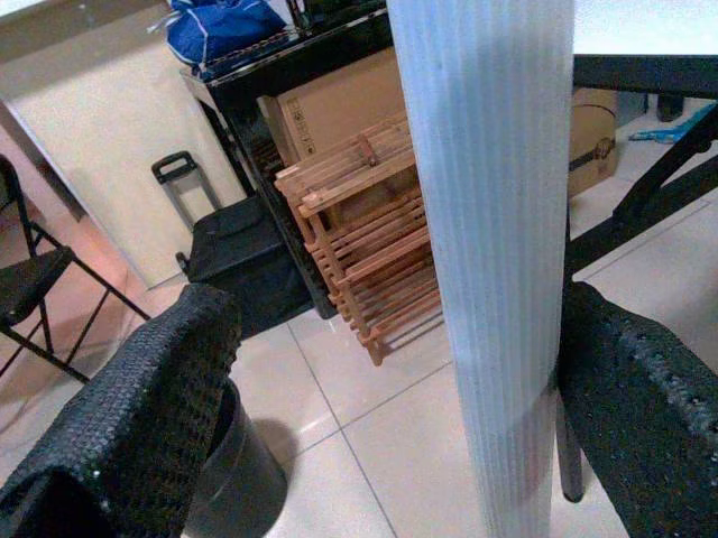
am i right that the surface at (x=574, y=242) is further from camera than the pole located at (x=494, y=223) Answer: yes
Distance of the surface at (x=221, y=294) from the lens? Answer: ~9.0 centimetres
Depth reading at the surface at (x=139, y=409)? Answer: ~6.0 centimetres
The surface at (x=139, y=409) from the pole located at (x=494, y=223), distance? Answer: ~5.6 centimetres
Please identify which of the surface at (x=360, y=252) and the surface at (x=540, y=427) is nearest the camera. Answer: the surface at (x=540, y=427)
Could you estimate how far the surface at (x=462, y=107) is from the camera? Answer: ~5.9 centimetres
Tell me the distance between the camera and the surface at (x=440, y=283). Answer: ~8.0 centimetres
